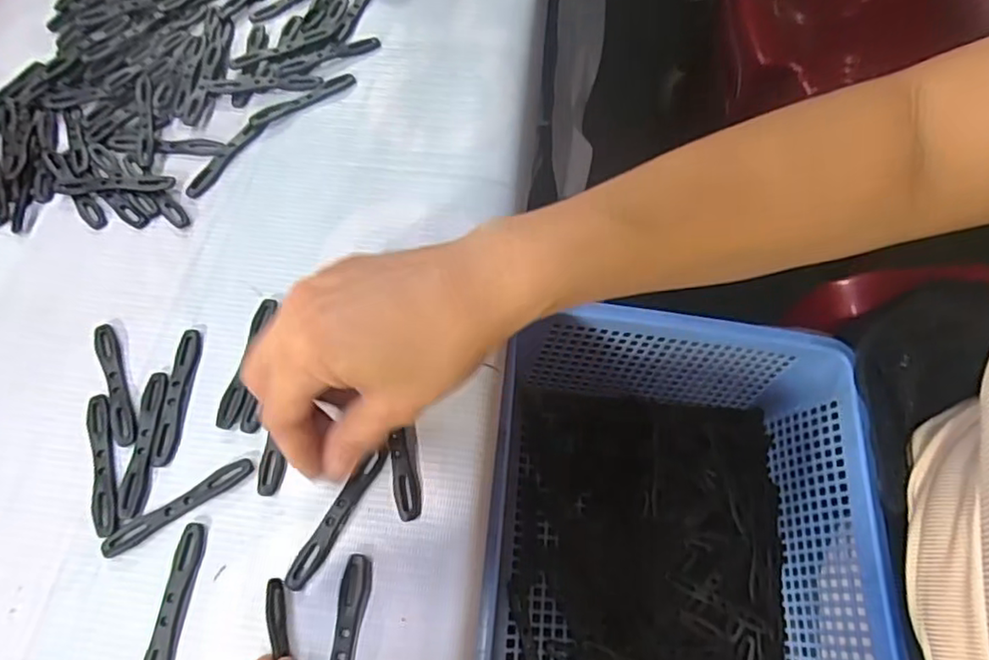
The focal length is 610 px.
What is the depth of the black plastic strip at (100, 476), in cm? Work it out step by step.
Endpoints: (99, 395), (106, 538)
Actual size ≈ 6.6 cm
Size in the image = √((106 - 99)² + (538 - 395)²) = 143 px
Distance = focal length × actual size / size in the image = 610 × 6.6 / 143 = 28.2 cm
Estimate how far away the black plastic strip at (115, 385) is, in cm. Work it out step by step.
Endpoints: (102, 324), (129, 446)
Actual size ≈ 6.1 cm
Size in the image = √((129 - 102)² + (446 - 324)²) = 125 px
Distance = focal length × actual size / size in the image = 610 × 6.1 / 125 = 29.8 cm
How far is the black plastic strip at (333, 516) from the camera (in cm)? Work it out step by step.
Endpoints: (383, 448), (289, 590)
Actual size ≈ 7.5 cm
Size in the image = √((383 - 289)² + (590 - 448)²) = 170 px
Distance = focal length × actual size / size in the image = 610 × 7.5 / 170 = 26.9 cm
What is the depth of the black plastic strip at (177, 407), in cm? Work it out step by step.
Endpoints: (193, 329), (159, 469)
Actual size ≈ 7.0 cm
Size in the image = √((193 - 159)² + (469 - 329)²) = 144 px
Distance = focal length × actual size / size in the image = 610 × 7.0 / 144 = 29.7 cm
